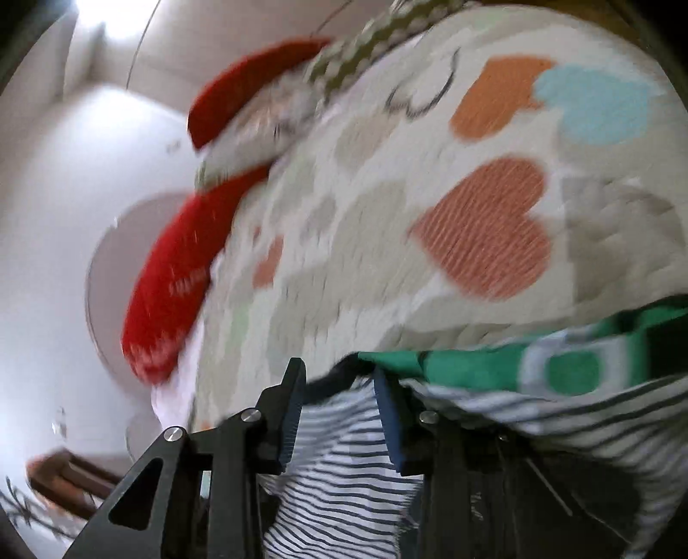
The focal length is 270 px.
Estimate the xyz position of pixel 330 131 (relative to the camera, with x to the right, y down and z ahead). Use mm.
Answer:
(-17, -285, 394)

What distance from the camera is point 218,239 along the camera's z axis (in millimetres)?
713

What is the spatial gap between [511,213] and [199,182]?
2.615ft

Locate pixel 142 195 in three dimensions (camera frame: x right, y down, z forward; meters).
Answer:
(-1.402, -0.715, 1.398)

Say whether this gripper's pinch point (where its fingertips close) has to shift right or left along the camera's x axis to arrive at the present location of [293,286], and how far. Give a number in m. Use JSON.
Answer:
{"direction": "left", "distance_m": 0.052}

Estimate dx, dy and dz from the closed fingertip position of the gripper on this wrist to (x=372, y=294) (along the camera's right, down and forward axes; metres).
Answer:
(0.022, -0.038, 0.057)

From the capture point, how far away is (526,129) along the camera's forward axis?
4.47 inches

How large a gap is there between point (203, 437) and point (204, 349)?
52.2 centimetres

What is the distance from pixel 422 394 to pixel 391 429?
0.022 metres

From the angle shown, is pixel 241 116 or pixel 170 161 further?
pixel 170 161

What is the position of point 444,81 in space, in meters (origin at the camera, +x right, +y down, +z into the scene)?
(0.110, -0.223, 0.191)

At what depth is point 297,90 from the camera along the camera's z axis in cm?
55.1

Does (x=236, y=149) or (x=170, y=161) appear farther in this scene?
(x=170, y=161)

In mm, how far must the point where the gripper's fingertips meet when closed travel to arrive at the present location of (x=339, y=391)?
24

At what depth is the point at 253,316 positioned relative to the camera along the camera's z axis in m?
0.355

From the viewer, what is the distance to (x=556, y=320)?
0.085m

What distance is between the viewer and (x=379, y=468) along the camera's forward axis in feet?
0.394

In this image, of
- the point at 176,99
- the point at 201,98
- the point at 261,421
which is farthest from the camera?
the point at 176,99

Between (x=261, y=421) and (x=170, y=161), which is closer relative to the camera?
(x=261, y=421)

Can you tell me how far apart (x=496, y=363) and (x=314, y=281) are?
0.199m

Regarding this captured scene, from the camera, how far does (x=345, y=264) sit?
0.224 meters

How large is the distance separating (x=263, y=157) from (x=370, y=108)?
1.339 ft

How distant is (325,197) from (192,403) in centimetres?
52.7

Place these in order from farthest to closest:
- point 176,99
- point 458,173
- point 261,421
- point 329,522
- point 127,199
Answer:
point 176,99 → point 127,199 → point 458,173 → point 329,522 → point 261,421

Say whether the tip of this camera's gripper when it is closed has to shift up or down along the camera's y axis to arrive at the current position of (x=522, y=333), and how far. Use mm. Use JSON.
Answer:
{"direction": "up", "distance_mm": 20}

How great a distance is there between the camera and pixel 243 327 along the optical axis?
0.378 meters

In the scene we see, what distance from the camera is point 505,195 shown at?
4.81 inches
